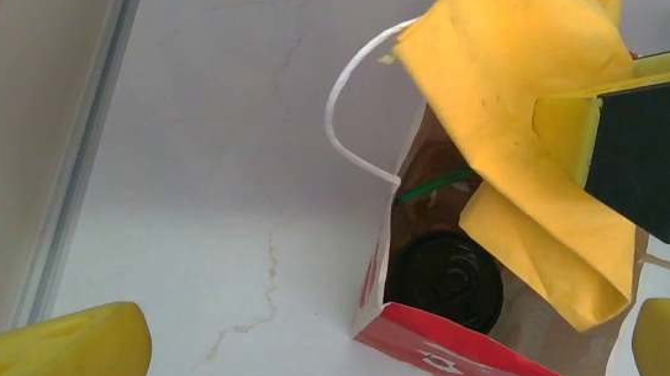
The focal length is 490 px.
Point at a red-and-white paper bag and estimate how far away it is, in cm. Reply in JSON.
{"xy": [480, 358], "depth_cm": 23.5}
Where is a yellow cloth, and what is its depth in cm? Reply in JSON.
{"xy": [517, 35], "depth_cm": 20.4}
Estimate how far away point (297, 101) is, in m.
0.562
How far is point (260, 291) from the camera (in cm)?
47.1
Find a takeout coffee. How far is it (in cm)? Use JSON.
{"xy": [446, 279], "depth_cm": 35.8}
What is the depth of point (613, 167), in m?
0.165
